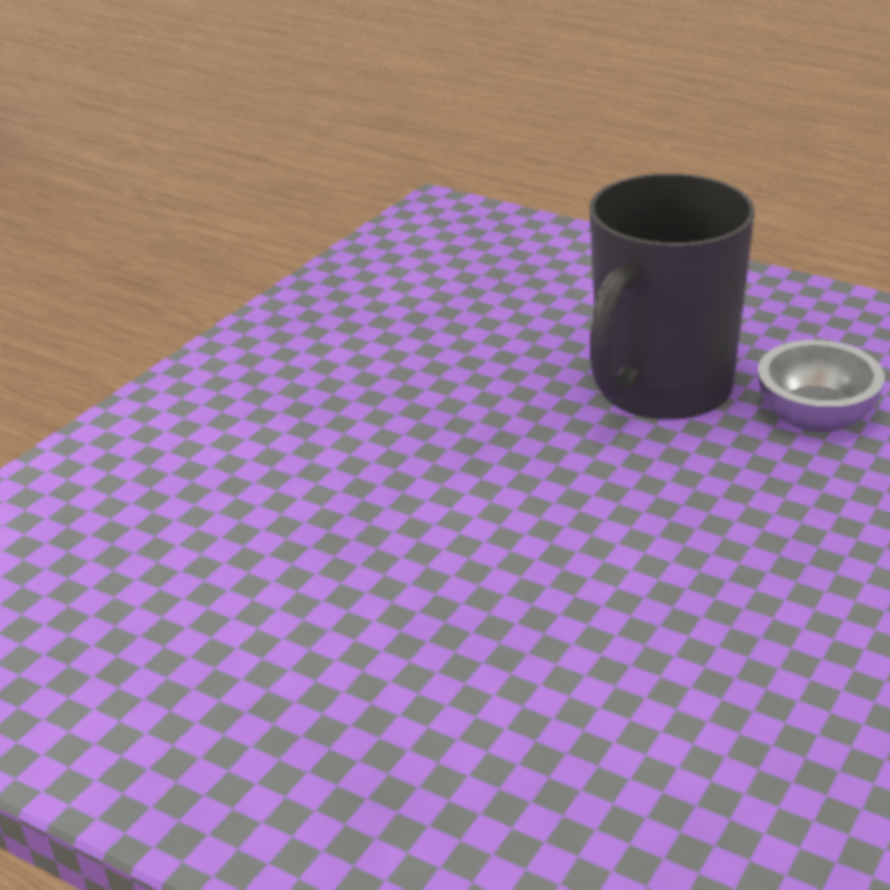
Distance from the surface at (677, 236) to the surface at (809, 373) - 3.8 inches
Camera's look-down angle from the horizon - 35°
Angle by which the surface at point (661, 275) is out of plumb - 2°
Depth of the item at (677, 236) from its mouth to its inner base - 3.5 inches
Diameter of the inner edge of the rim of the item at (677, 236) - 2.9 inches
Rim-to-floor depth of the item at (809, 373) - 0.8 inches
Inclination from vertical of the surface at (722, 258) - 2°
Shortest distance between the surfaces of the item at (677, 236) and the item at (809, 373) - 0.5 inches
